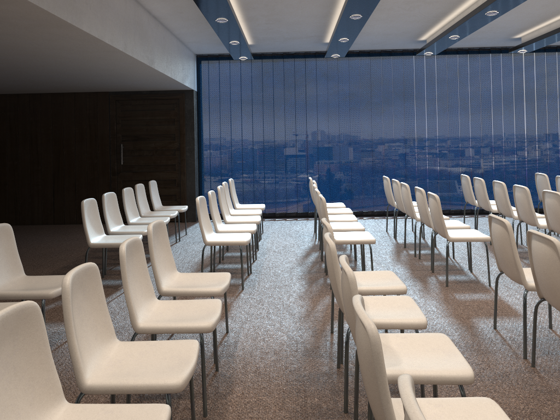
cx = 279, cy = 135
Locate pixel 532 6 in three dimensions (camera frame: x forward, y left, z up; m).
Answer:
(6.27, -3.31, 1.69)

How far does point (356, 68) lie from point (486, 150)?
9.48ft

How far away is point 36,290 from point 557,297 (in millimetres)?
3287

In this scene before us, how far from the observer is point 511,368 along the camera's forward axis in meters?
3.02

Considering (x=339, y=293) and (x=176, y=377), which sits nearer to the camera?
(x=176, y=377)

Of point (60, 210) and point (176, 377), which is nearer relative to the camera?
point (176, 377)

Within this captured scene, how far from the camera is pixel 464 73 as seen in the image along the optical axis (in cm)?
903

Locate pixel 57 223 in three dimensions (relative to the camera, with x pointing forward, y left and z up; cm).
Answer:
(892, 415, -163)

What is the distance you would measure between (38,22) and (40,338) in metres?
2.87

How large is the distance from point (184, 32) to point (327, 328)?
5071mm

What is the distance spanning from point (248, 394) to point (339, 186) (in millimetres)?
6476

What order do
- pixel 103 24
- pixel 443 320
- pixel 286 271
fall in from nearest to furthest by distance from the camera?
pixel 443 320, pixel 103 24, pixel 286 271

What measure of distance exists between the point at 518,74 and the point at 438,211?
542 cm

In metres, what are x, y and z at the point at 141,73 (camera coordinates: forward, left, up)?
(6.71, 1.93, 0.88)

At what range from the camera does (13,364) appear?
1665 millimetres

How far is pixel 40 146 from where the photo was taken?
29.3 feet

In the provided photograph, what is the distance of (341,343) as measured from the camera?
3.13 meters

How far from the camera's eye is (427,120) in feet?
29.6

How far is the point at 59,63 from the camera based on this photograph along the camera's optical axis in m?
5.82

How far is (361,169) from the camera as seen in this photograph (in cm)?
908

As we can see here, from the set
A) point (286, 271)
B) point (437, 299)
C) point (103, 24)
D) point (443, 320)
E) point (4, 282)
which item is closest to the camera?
point (4, 282)

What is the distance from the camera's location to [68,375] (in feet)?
9.96

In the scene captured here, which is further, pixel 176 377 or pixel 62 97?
pixel 62 97
